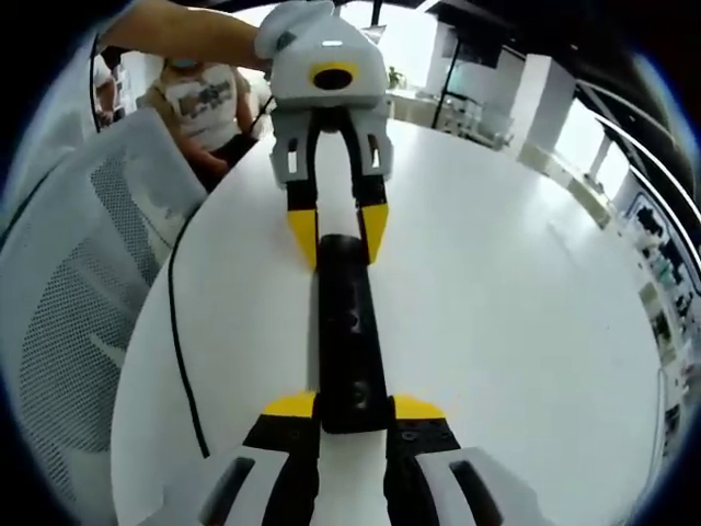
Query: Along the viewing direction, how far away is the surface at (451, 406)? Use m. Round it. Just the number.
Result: 0.14
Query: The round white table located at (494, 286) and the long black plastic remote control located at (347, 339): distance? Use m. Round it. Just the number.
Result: 0.17
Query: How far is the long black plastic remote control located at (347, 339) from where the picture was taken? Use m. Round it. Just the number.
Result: 0.13
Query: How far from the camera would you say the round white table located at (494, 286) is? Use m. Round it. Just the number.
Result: 0.21
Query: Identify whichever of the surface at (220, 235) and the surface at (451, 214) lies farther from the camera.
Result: surface at (451, 214)
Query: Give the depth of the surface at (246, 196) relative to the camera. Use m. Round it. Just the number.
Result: 0.25
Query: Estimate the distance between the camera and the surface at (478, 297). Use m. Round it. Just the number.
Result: 0.20
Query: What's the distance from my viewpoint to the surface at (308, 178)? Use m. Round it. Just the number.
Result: 0.16
